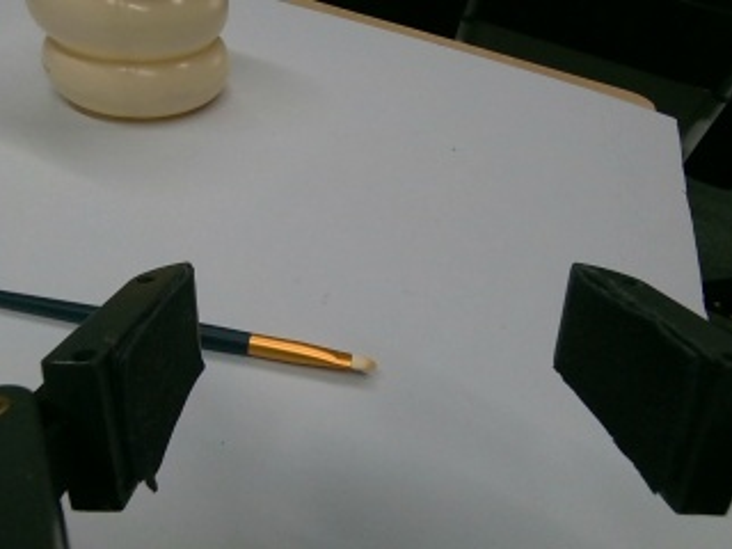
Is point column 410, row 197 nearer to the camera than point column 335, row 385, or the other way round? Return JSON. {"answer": "point column 335, row 385"}
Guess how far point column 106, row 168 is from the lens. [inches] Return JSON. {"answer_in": 9.3}
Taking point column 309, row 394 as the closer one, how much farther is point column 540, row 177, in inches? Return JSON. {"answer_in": 5.1}
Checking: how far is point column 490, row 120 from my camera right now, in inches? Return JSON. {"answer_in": 13.4}
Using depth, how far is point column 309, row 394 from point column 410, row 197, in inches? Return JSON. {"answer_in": 5.1}
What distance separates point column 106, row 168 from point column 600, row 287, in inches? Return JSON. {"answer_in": 9.0}
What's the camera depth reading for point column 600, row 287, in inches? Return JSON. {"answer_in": 3.7}
